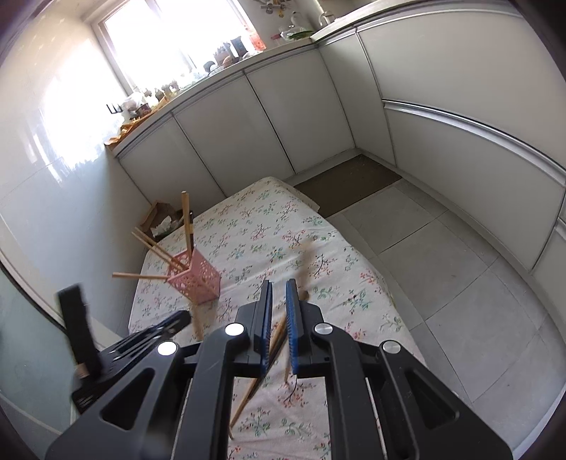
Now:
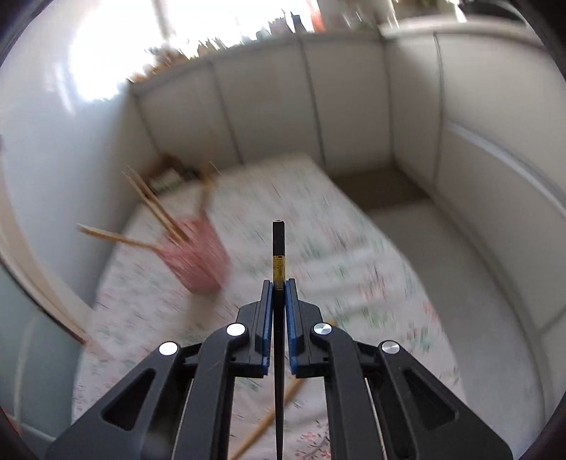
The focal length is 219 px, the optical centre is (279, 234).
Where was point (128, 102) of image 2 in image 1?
[111, 164]
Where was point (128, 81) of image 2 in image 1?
[104, 145]
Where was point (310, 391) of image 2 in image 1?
[281, 355]
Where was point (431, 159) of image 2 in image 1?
[387, 141]
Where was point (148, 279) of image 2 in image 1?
[163, 306]
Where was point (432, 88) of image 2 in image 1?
[367, 75]
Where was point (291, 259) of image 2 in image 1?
[263, 264]
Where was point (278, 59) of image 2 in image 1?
[228, 94]
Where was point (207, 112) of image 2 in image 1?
[182, 158]
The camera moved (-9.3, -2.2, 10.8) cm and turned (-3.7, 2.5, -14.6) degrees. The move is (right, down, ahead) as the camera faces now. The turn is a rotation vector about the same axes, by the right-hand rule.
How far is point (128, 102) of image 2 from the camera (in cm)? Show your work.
Same point in image 1: (111, 164)
Lens distortion: too large to triangulate
Estimated depth ≈ 66.7 cm
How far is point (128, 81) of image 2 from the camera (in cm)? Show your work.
Same point in image 1: (104, 145)
Lens distortion: too large to triangulate
Estimated depth ≈ 64.3 cm
